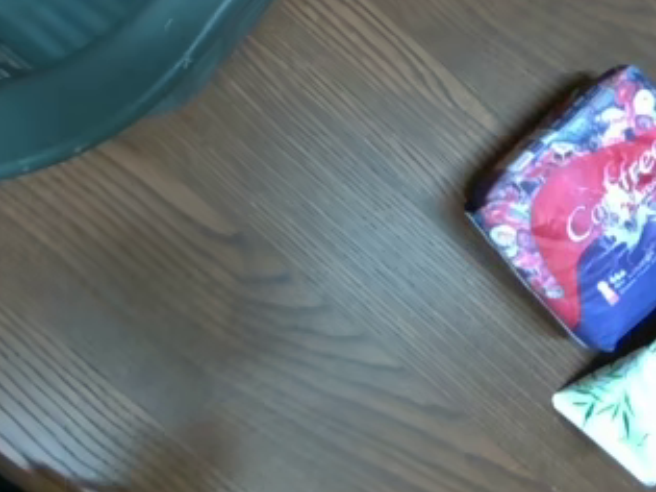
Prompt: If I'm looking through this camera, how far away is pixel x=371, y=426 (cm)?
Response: 42.9 cm

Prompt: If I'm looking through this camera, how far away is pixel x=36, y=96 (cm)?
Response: 18.2 cm

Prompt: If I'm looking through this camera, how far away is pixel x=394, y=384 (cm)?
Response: 42.9 cm

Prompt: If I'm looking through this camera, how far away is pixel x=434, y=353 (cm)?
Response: 43.1 cm

